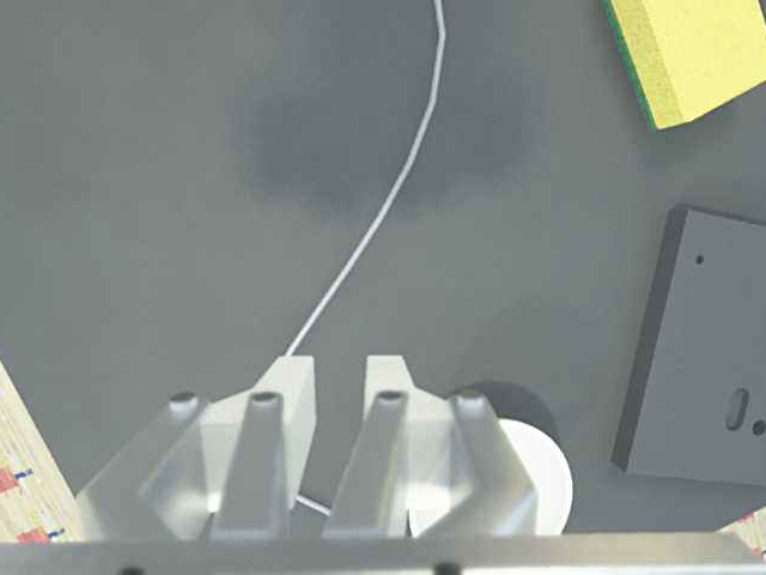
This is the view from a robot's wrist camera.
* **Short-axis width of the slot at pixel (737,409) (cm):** 1.5
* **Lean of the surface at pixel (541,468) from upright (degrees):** 32
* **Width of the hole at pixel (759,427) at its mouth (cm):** 1.2
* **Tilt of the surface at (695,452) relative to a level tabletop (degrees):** 0
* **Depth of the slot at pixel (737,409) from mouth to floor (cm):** 0.5
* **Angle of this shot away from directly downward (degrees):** 12
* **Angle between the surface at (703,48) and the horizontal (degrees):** 0
